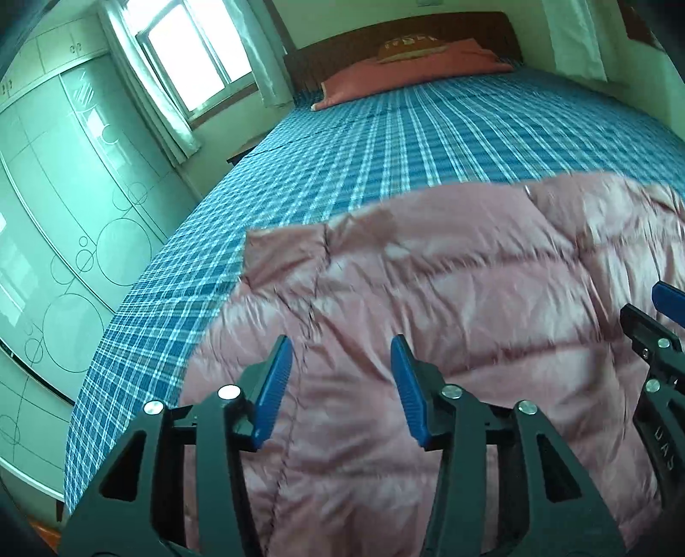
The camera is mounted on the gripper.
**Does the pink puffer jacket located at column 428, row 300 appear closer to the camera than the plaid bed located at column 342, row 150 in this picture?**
yep

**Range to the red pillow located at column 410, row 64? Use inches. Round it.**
35 in

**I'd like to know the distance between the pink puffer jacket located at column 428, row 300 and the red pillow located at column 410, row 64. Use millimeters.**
1259 mm

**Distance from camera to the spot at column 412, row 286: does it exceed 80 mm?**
yep

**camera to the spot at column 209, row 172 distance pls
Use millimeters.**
1977 mm

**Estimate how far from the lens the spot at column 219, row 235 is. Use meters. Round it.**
0.43 m

